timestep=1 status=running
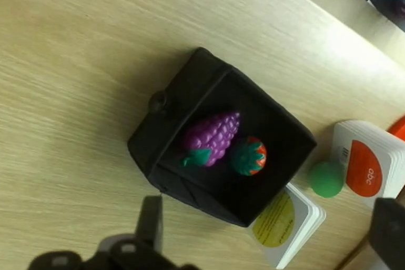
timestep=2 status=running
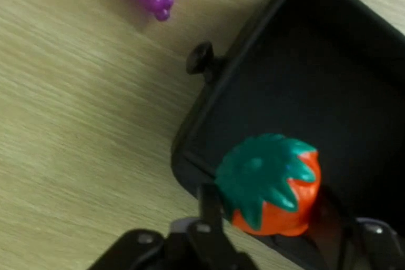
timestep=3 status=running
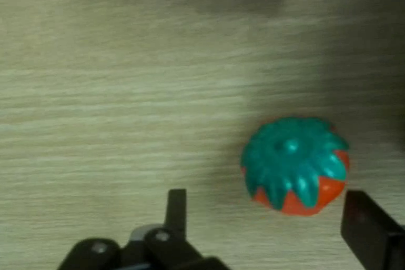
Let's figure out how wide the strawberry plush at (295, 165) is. The estimated width of the strawberry plush at (295, 165) is 4.7cm.
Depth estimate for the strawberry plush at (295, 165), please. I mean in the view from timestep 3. The strawberry plush at (295, 165) has a depth from the camera of 16.5cm.
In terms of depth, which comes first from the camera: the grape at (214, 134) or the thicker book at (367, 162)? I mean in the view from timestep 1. Comparing how far the grape at (214, 134) and the thicker book at (367, 162) are from the camera, the nearer is the grape.
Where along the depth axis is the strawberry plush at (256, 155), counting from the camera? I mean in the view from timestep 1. The strawberry plush at (256, 155) lies at roughly 44.7cm from the camera.
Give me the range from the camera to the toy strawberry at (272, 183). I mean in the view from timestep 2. Looking through the camera, the toy strawberry at (272, 183) is about 15.2cm away.
